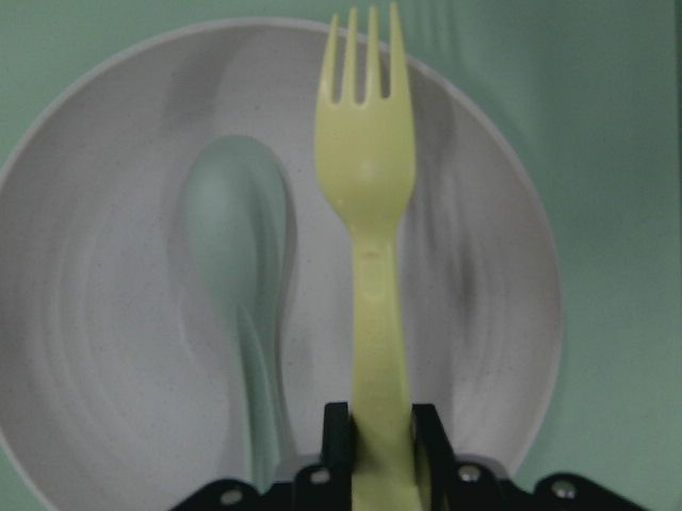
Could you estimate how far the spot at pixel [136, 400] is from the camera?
I'd say 18.9 centimetres.
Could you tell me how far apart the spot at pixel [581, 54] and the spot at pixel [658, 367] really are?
I get 12.2 centimetres.
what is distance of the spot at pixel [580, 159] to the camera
18.1 centimetres, roughly.
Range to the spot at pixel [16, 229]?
Maybe 16.8 centimetres.
